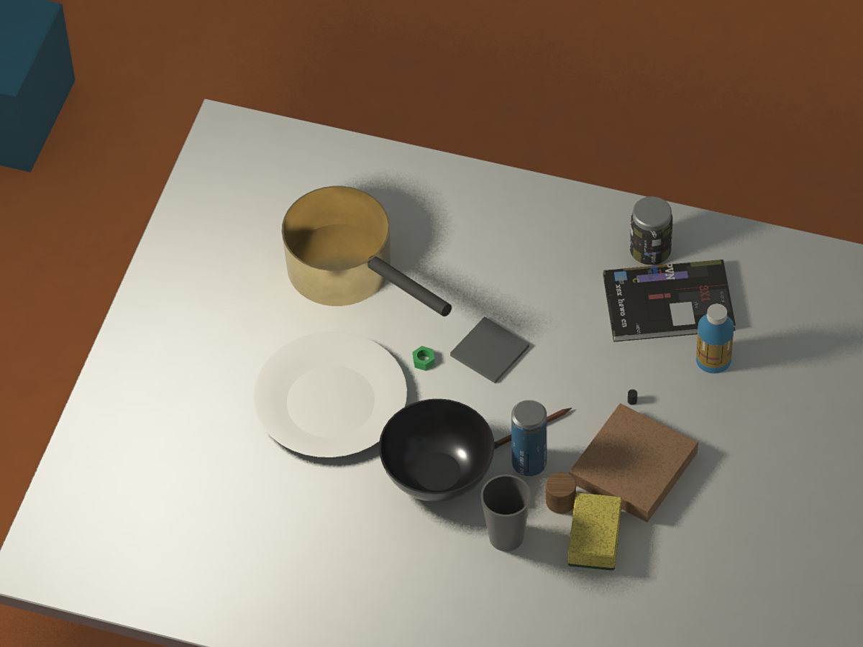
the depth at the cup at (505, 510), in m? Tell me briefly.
Roughly 4.88 meters from the viewpoint.
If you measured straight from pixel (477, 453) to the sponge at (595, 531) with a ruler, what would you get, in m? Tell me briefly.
Best guess: 0.23 meters.
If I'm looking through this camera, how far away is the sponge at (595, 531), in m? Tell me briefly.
Maybe 4.85 meters.
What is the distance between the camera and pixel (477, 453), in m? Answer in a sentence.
The camera is 4.96 meters from pixel (477, 453).
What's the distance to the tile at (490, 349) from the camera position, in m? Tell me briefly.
5.09 meters or so.
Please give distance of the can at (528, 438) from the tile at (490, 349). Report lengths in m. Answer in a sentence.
It's about 0.26 meters.
